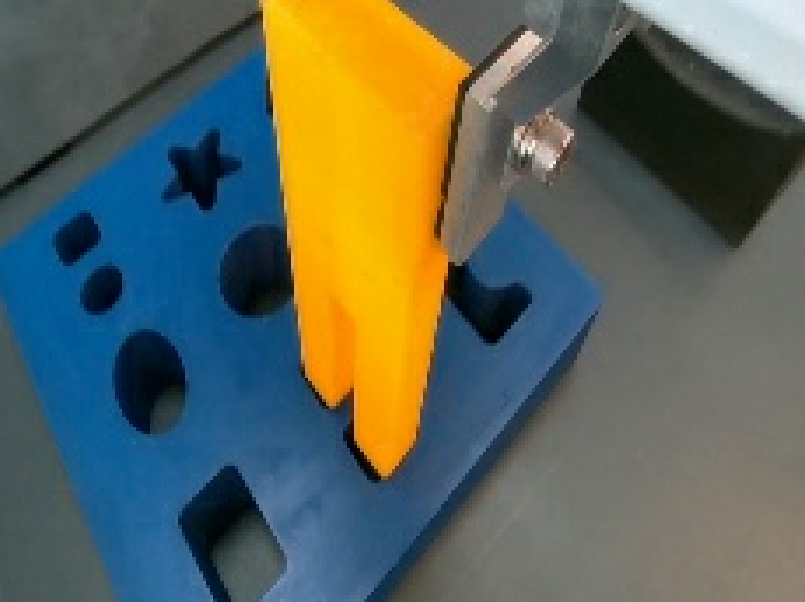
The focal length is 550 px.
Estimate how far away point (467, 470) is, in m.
0.232
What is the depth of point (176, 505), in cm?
23.2
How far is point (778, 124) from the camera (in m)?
0.281
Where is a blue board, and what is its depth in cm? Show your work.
Pixel: (162, 281)
Edges: (47, 217), (435, 528)
Size in pixels = sqrt((435 - 47)**2 + (528 - 217)**2) = 497 px
Actual size ~ 23.9 cm
Depth = focal length * actual size / size in pixels = 550 * 23.9 / 497 = 26.4 cm
